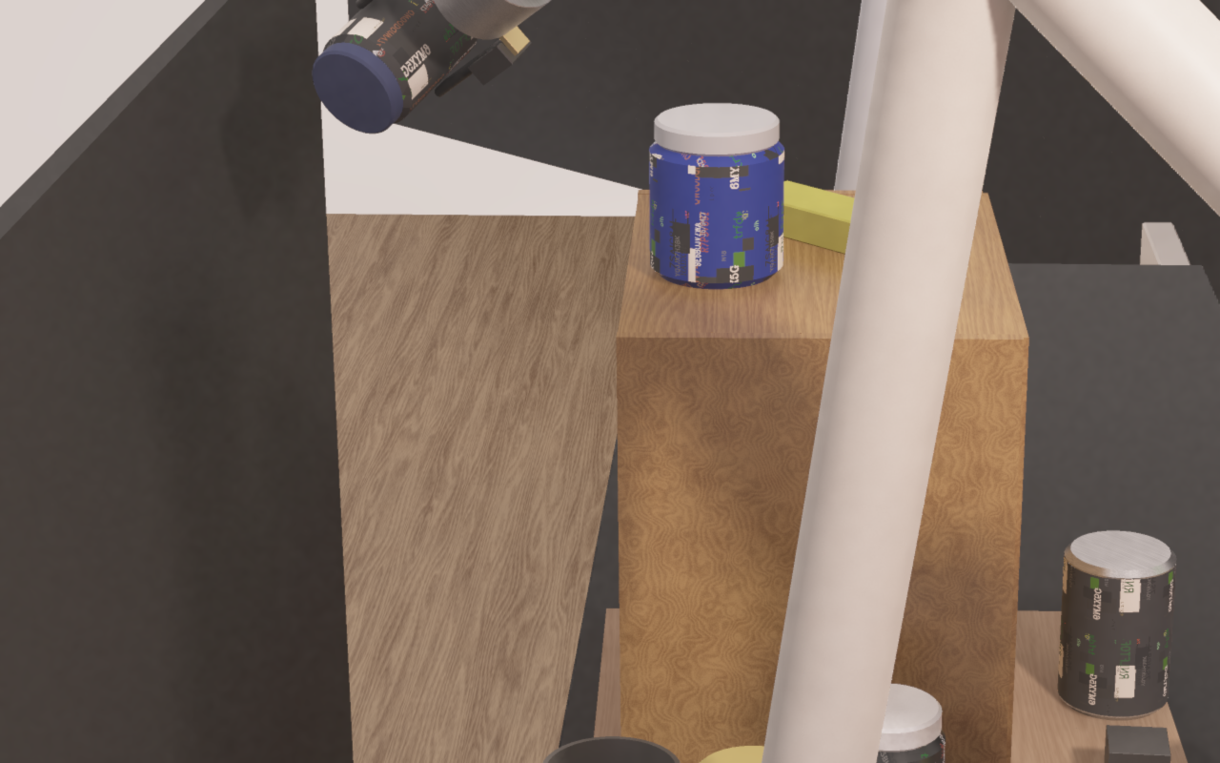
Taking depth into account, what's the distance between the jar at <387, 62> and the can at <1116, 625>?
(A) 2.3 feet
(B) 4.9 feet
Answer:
A
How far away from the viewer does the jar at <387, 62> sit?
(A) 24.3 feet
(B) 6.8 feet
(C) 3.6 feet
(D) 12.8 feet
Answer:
B
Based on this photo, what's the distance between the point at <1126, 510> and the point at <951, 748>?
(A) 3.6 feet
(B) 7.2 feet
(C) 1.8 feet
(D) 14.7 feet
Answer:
C
